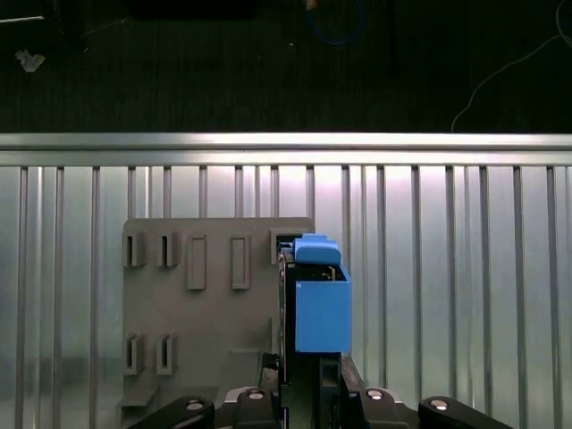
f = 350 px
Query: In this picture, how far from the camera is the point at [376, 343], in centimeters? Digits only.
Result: 39.2
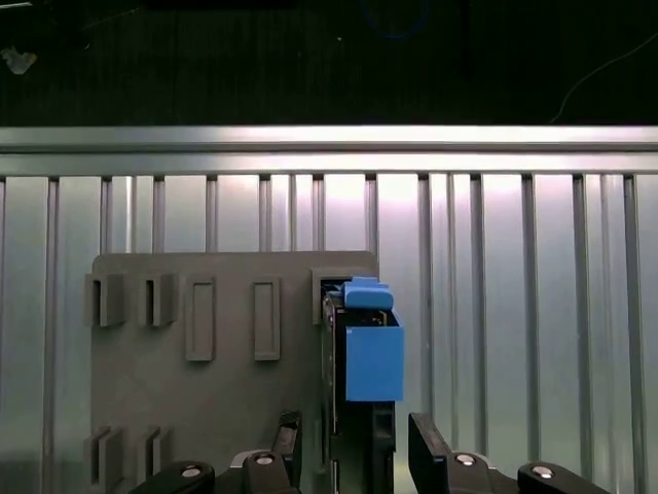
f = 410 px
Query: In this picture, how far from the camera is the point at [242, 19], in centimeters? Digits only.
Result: 111.5
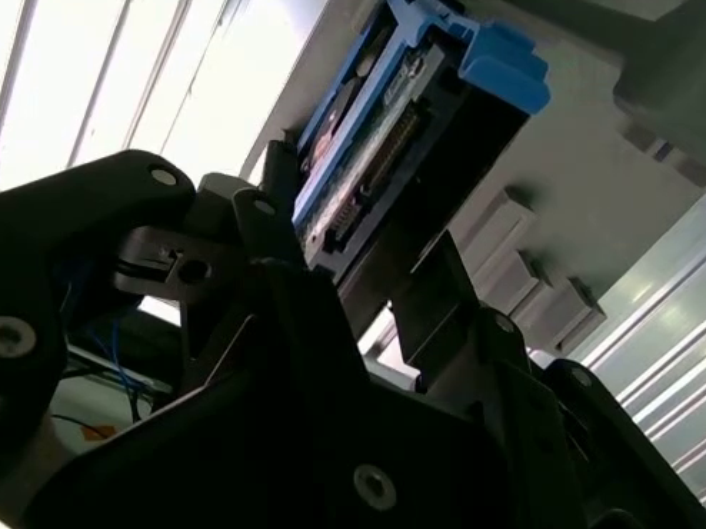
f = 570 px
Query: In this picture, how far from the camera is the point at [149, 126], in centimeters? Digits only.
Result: 27.1
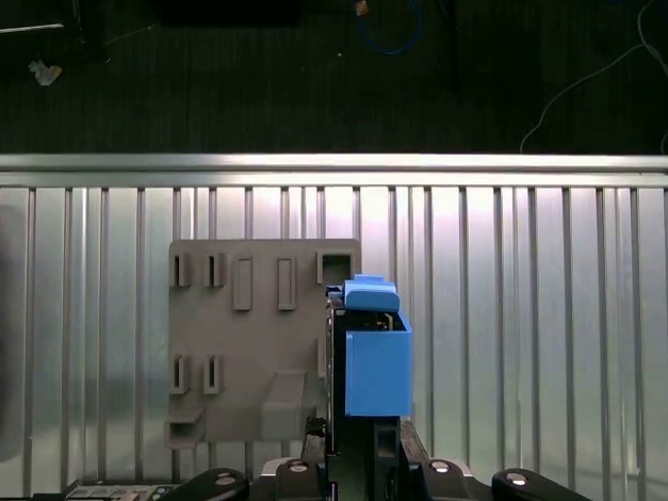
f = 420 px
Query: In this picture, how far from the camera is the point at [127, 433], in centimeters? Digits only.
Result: 44.9
